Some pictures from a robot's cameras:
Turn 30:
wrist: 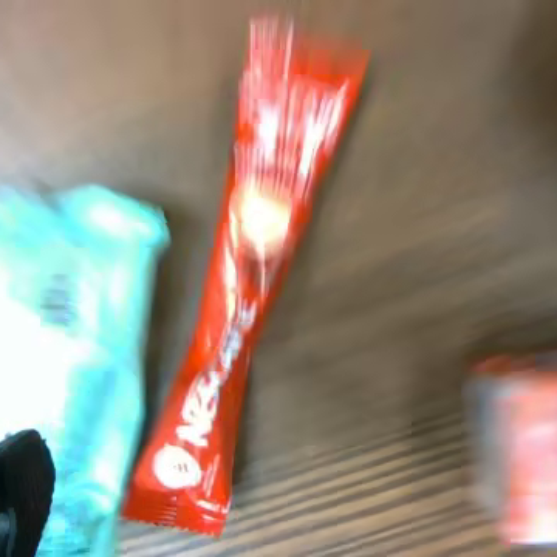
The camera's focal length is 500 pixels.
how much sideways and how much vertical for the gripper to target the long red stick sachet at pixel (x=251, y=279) Left 0.019 m / up 0.002 m.
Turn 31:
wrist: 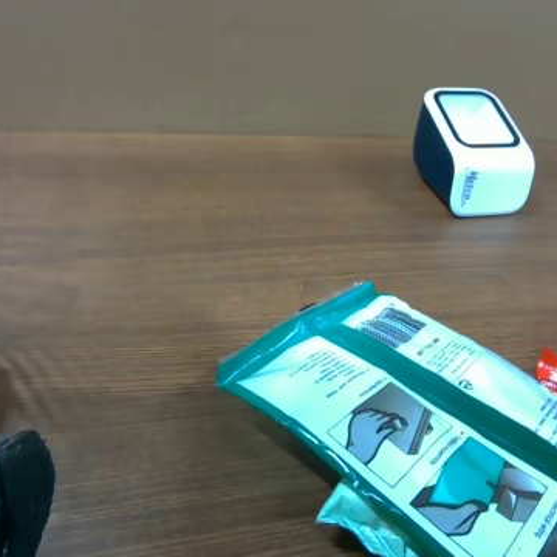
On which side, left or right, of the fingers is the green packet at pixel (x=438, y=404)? Right.
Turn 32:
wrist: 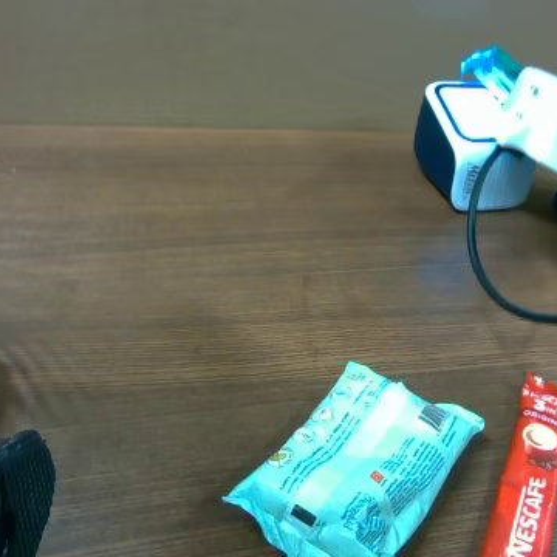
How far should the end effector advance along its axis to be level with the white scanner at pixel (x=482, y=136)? About 0.411 m.
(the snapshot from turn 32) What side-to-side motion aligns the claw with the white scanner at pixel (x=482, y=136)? Right 0.156 m.
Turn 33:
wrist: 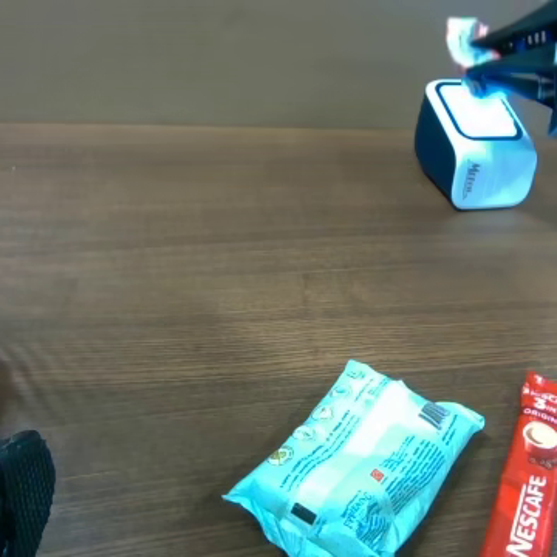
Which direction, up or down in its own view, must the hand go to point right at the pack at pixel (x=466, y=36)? Up.
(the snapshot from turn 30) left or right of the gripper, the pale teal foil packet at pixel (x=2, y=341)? Left.
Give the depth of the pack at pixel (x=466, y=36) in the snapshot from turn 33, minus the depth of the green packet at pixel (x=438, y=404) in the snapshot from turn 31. 0.168 m.
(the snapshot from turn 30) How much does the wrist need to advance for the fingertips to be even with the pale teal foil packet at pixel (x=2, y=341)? About 0.067 m.
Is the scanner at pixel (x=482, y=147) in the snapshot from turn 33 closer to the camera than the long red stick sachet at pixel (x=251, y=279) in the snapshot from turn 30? No.
